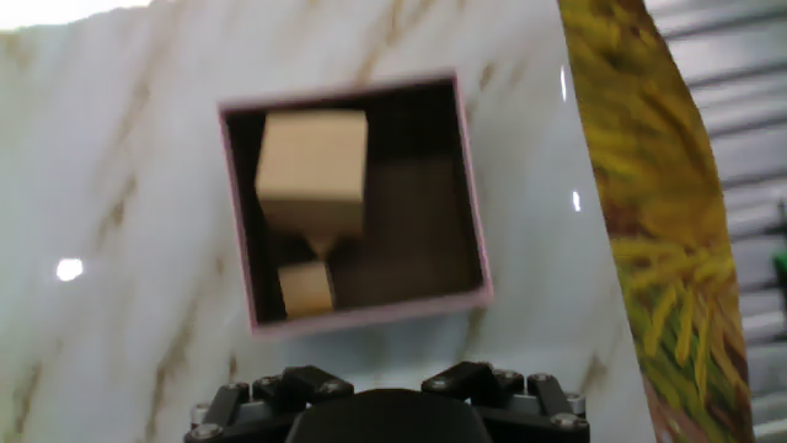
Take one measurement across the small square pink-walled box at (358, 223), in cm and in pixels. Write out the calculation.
Actual size ≈ 14.1 cm
Edges: (340, 90), (373, 323)
Apparent size = √((373 - 340)² + (323 - 90)²) = 235 px
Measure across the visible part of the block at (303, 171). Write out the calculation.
Actual size ≈ 6.3 cm
Edges: (257, 169), (365, 174)
Apparent size = √((365 - 257)² + (174 - 169)²) = 108 px
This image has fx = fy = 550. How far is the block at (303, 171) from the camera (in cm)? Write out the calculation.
Depth = focal length · actual size / apparent size = 550 · 6.3 / 108 = 32.1 cm
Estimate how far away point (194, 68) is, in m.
0.394
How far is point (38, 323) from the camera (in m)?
0.387
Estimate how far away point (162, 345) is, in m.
0.389
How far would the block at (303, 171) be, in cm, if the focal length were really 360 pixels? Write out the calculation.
Depth = focal length · actual size / apparent size = 360 · 6.3 / 108 = 21.0 cm
